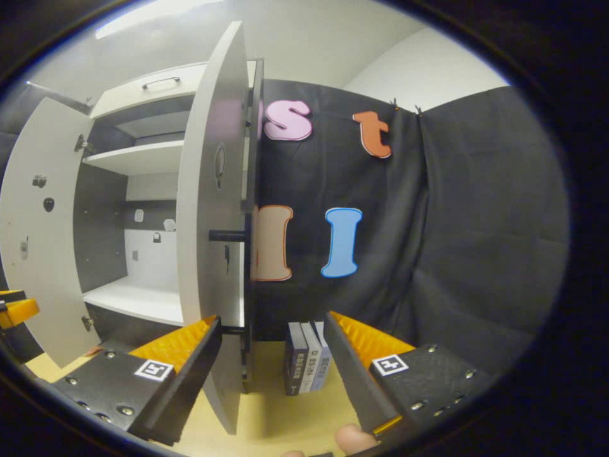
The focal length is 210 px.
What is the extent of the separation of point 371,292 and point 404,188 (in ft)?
1.634

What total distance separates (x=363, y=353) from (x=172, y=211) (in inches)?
28.57

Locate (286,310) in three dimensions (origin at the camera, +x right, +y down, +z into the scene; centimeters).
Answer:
(-6.2, 37.3, 75.7)

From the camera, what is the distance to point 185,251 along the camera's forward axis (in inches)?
6.09

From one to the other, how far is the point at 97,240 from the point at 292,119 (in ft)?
2.974

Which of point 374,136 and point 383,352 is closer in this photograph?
point 383,352

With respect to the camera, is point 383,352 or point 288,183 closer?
point 383,352

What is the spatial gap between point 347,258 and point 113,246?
3.034 feet

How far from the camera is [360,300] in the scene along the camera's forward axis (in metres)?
0.789

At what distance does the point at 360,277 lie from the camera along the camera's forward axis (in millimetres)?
795

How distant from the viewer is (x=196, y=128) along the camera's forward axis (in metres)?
0.150

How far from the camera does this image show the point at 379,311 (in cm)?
79.9

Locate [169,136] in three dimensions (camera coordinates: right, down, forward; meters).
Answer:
(-0.474, -0.395, 0.551)

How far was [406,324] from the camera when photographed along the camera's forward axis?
788 mm

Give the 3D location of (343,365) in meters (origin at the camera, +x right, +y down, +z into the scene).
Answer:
(0.028, 0.089, 0.092)

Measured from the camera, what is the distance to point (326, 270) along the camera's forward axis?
0.782 meters

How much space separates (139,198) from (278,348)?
85.2 cm

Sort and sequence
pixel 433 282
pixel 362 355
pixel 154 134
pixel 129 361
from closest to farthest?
pixel 129 361
pixel 362 355
pixel 154 134
pixel 433 282

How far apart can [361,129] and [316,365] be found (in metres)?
0.986

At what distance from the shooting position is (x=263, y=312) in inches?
28.89

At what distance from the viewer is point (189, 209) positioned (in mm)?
154

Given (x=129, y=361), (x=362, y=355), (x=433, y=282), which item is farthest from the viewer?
(x=433, y=282)

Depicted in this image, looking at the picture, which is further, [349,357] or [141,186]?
[141,186]
